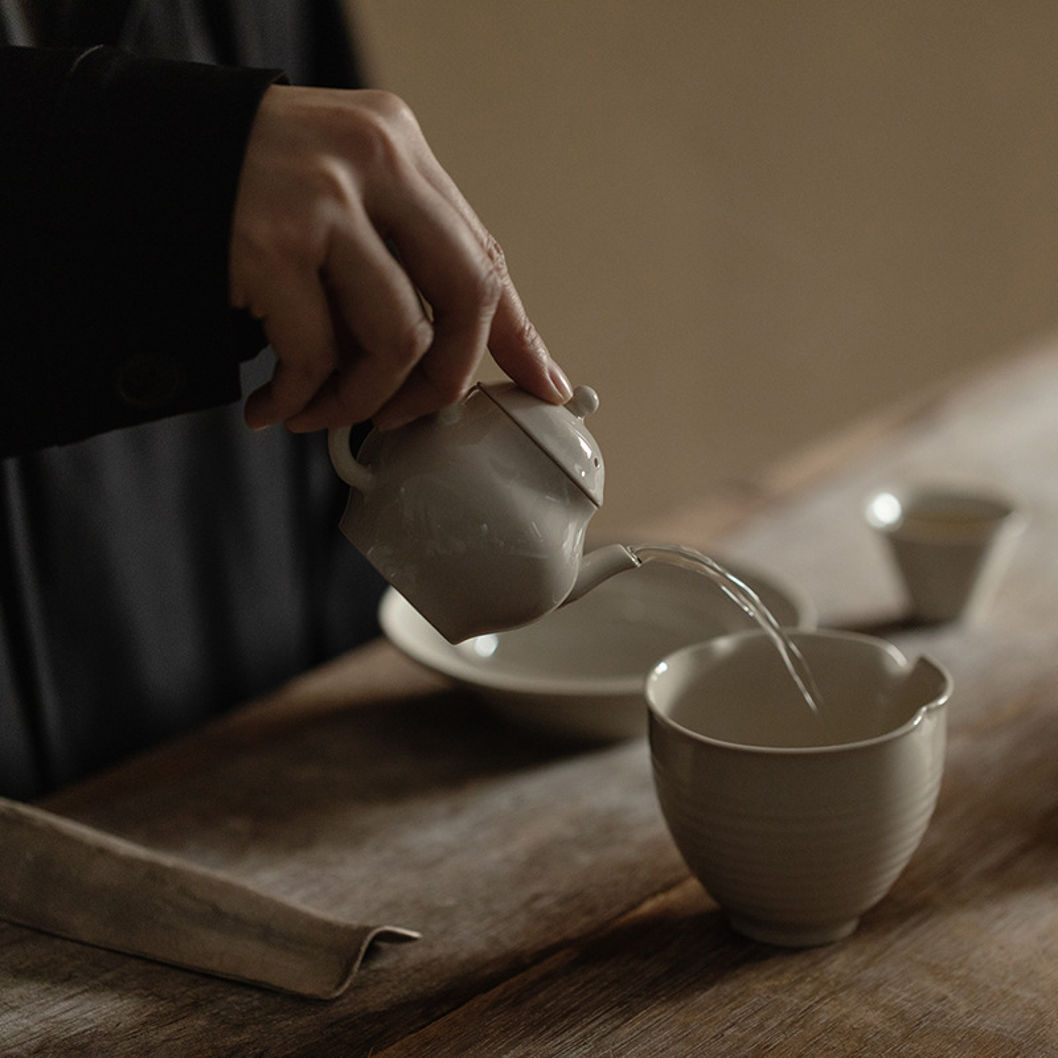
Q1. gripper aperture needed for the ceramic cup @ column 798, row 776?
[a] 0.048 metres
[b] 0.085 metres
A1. [b]

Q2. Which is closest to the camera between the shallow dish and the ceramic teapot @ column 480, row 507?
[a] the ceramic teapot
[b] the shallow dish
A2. [a]

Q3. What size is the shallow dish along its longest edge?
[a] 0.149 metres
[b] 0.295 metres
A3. [a]

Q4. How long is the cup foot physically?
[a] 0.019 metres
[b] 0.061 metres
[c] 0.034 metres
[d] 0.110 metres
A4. [c]

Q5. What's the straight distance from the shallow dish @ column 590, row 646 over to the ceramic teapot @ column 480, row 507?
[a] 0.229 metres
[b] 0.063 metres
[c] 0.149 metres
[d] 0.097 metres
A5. [a]

